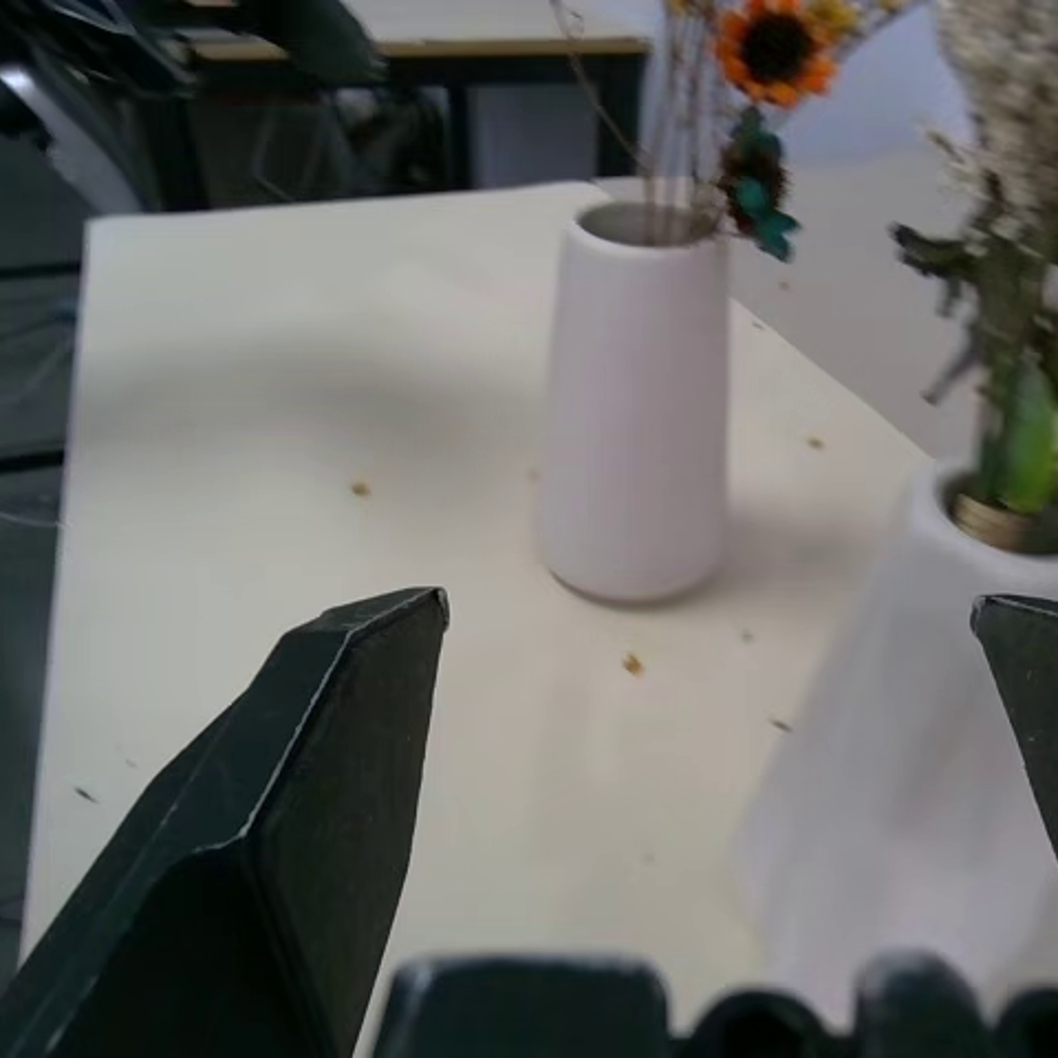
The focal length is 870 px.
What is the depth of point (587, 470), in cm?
31.2
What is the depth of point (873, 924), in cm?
19.6
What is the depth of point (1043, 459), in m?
0.17
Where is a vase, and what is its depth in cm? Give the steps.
Pixel: (633, 497)
Edge pixels: (631, 600), (637, 204)
Span in the image = √((637 - 631)² + (600 - 204)²) = 396 px
True span ≈ 14.7 cm
Distance from the camera = focal length × true span / span in the image = 870 × 14.7 / 396 = 32.3 cm
